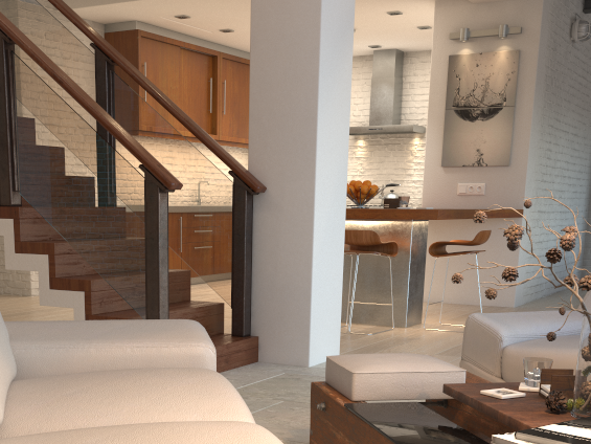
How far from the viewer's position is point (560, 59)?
9.91 metres

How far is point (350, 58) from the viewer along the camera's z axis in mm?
5829

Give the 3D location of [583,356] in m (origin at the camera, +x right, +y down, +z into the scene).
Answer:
(0.76, 0.36, 2.49)

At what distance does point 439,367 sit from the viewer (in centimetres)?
316

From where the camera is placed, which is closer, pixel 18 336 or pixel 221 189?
pixel 18 336

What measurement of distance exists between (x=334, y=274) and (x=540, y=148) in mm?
4412

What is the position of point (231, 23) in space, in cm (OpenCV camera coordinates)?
(-71, -206, 1061)

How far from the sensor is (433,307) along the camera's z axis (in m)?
9.05

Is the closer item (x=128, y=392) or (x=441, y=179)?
(x=128, y=392)

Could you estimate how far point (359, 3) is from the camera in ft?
31.7

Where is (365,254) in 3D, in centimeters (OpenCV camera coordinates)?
(56, 27, 759)

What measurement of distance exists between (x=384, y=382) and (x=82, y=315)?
2417mm

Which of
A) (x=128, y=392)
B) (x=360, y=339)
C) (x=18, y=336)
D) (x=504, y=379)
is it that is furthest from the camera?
(x=360, y=339)

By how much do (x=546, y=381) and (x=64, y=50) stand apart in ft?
14.3

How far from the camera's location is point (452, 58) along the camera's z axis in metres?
9.44

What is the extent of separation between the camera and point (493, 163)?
9.25 meters

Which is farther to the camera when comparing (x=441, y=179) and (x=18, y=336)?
(x=441, y=179)

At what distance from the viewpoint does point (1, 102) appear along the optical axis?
523 centimetres

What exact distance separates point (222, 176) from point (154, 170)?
3.13 ft

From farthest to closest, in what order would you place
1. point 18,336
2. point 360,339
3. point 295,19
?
point 360,339 → point 295,19 → point 18,336

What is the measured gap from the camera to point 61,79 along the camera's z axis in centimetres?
503

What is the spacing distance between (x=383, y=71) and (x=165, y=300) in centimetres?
806

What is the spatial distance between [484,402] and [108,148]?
2.88 meters
